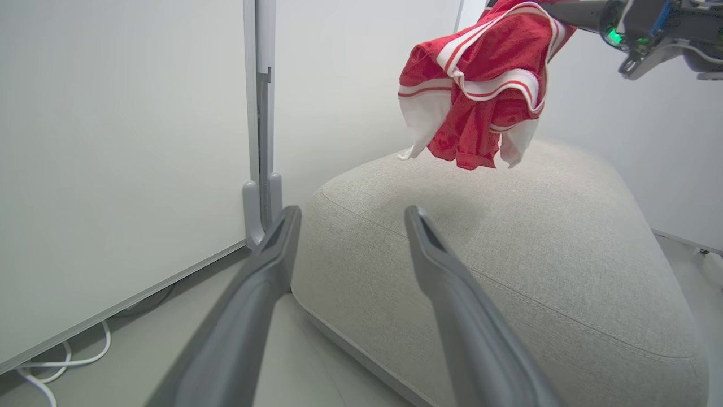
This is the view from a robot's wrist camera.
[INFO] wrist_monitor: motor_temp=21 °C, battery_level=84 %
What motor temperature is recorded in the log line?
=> The recorded motor temperature is 21 °C.
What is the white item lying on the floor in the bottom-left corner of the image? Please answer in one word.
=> Cable
Report the point-to-point distance between the seat @ (509,254) and point (296,89). (in cm) A rough figure will do.
=> It's about 60 centimetres.
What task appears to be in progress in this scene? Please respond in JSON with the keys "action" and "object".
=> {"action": "holding up or moving", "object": "red and white cloth item"}
Determine whether point (155,263) is located at a distance greater than 110 centimetres from the camera. Answer yes or no.
=> no
Between point (144,335) and the seat @ (509,254), which is nearer the lens?
=> The seat @ (509,254) is in front.
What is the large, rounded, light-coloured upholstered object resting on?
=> On the floor
